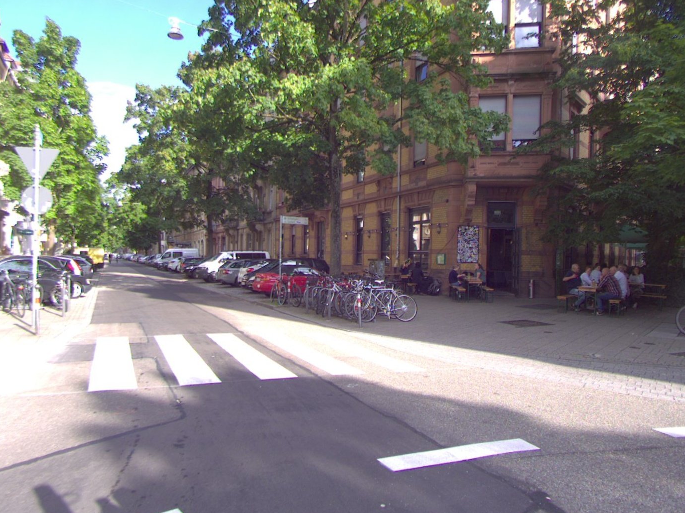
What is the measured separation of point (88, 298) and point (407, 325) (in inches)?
466

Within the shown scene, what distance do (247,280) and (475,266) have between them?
9554 mm

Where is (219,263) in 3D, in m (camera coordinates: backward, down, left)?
(-30.48, 0.44, 7.64)

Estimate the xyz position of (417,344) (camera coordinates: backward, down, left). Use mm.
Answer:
(-9352, 1588, -1410)

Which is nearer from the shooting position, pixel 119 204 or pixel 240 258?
pixel 240 258

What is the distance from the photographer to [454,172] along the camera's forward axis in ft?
64.9

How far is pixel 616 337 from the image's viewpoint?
399 inches

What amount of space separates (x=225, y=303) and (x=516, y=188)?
38.5 ft

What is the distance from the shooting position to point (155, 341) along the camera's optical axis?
28.5 feet

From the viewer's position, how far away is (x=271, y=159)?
1996 centimetres

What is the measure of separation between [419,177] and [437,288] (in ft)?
16.2

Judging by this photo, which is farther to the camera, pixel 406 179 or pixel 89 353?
pixel 406 179

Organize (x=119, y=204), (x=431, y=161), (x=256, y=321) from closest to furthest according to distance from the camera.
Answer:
(x=256, y=321)
(x=431, y=161)
(x=119, y=204)

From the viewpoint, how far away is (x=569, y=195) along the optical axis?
17138 millimetres

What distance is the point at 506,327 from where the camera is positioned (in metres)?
11.3

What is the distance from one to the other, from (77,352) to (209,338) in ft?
7.59

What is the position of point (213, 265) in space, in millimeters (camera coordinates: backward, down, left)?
(-30285, 530, 7978)

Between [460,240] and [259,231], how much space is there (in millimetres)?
26814

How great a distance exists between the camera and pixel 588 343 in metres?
9.21

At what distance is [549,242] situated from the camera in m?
19.4

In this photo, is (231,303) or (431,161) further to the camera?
(431,161)

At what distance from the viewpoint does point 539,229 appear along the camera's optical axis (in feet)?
63.7

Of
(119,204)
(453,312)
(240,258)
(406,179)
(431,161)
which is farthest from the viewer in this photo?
(119,204)
